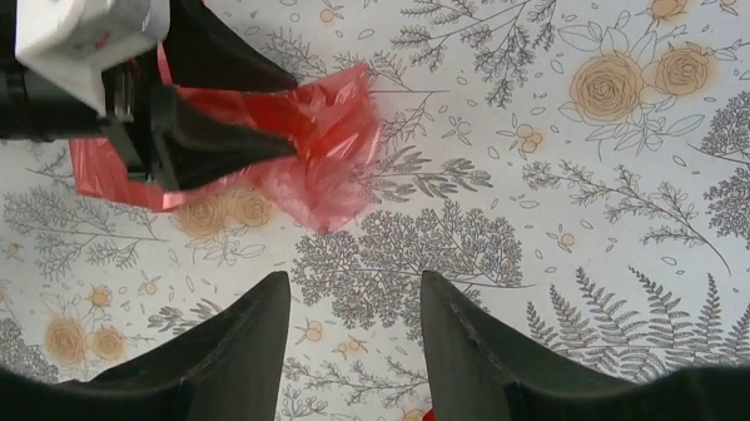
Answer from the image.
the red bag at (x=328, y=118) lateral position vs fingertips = 18 mm to the left
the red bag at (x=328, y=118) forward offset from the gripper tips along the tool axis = 168 mm
